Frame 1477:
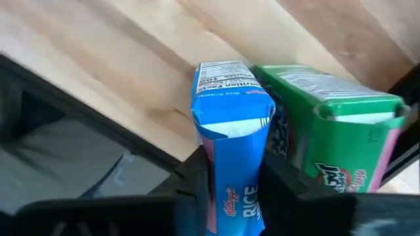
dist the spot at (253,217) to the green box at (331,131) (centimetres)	5
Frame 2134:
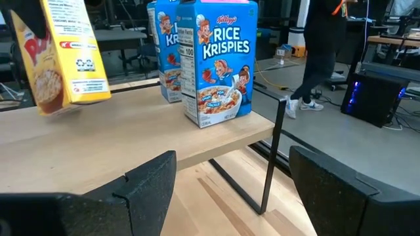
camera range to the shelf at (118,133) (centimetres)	22
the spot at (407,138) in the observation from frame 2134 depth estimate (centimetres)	205
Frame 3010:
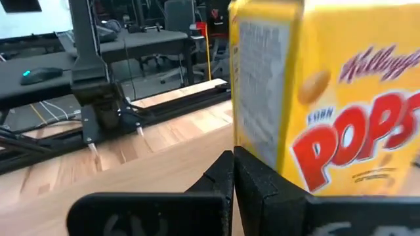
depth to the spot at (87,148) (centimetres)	47
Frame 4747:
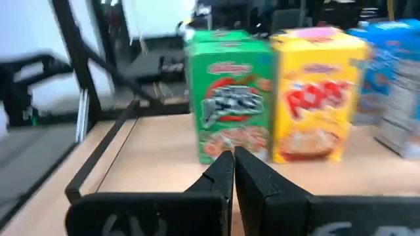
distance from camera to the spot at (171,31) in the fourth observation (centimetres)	318
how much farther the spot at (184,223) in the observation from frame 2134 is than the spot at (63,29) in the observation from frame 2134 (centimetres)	11
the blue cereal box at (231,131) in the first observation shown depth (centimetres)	8
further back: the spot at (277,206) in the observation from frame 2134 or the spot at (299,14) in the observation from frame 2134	spot at (299,14) in the observation from frame 2134
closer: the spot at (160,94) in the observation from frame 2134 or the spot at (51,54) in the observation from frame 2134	spot at (51,54) in the observation from frame 2134
